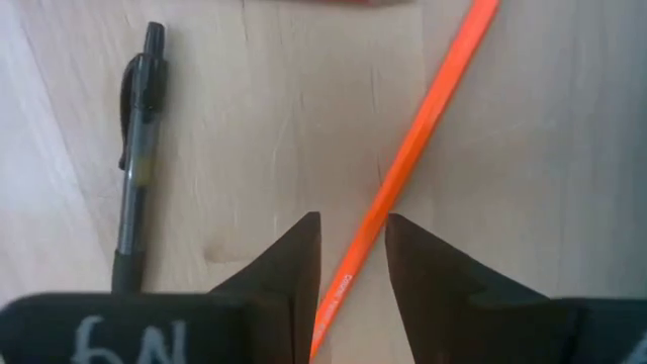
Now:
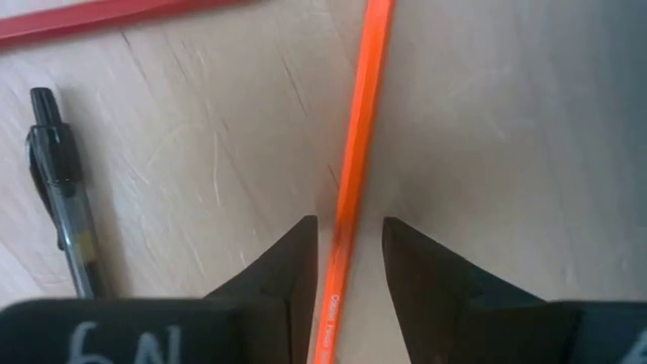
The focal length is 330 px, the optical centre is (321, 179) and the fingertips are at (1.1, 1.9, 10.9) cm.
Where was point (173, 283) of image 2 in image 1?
[206, 229]
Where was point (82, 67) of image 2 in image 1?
[196, 16]
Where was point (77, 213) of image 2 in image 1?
[146, 139]
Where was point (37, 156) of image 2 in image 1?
[135, 79]
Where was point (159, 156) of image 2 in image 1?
[234, 110]
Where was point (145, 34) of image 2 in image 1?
[258, 3]
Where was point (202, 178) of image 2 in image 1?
[265, 141]
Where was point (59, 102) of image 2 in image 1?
[165, 40]
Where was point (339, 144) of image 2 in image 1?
[392, 145]
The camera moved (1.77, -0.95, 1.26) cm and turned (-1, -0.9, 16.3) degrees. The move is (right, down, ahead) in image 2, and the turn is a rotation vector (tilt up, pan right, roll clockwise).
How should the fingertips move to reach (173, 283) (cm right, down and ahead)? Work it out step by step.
Match in image 1: (206, 229)
Lens distortion: small
With the camera's turn undone = (206, 229) rotated by (1, 0.9, -16.3) degrees = (230, 252)
Shift in x = 230 − 173 = 57 px
Pixels from centre = 230 − 321 = -91 px
Depth = (focal length × move right − pixels from centre × move ahead) ÷ shift = (330 × 1.77 − (-91) × 1.26) ÷ 57 = (584.1 − (-114.66)) ÷ 57 = 698.76 ÷ 57 = 12.3 cm
Right of the camera = (x − centre x) × depth ÷ focal length = (173 − 321) × 12.3 ÷ 330 = -5.5 cm
Down from the camera = (y − centre y) × depth ÷ focal length = (283 − 179) × 12.3 ÷ 330 = 3.9 cm
From the fingertips = (right, down, depth) − fingertips = (-5.5, 3.9, 12.3) − (1.1, 1.9, 10.9) = (-6.6, 2.0, 1.4) cm
Would the fingertips close on that exact spot? no
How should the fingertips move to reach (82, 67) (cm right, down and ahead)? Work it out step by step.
Match in image 1: (196, 16)
Lens distortion: small
With the camera's turn undone = (196, 16) rotated by (1, 0.9, -16.3) degrees = (159, 51)
Shift in x = 159 − 82 = 77 px
Pixels from centre = 159 − 321 = -162 px
Depth = (focal length × move right − pixels from centre × move ahead) ÷ shift = (330 × 1.77 − (-162) × 1.26) ÷ 77 = (584.1 − (-204.12)) ÷ 77 = 788.22 ÷ 77 = 10.2 cm
Right of the camera = (x − centre x) × depth ÷ focal length = (82 − 321) × 10.2 ÷ 330 = -7.4 cm
Down from the camera = (y − centre y) × depth ÷ focal length = (67 − 179) × 10.2 ÷ 330 = -3.5 cm
From the fingertips = (right, down, depth) − fingertips = (-7.4, -3.5, 10.2) − (1.1, 1.9, 10.9) = (-8.5, -5.4, -0.7) cm
Would the fingertips close on that exact spot? no
